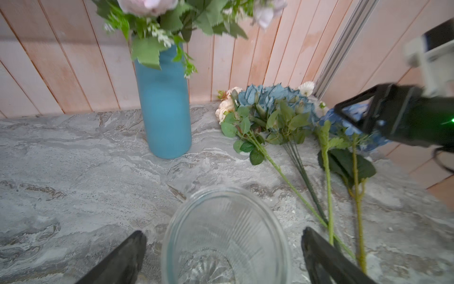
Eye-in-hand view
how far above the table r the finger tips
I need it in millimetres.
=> I'd estimate 188 mm.
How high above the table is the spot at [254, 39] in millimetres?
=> It's 165 mm up.
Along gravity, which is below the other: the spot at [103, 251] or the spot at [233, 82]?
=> The spot at [103, 251] is lower.
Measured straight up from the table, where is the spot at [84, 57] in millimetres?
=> Its height is 116 mm.
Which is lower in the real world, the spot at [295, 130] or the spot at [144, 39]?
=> The spot at [295, 130] is lower.
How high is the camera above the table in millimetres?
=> It's 291 mm up.
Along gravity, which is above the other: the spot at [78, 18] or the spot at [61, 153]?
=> It's the spot at [78, 18].
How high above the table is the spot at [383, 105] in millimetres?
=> It's 196 mm up.
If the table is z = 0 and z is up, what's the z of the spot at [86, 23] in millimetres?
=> Its height is 179 mm.
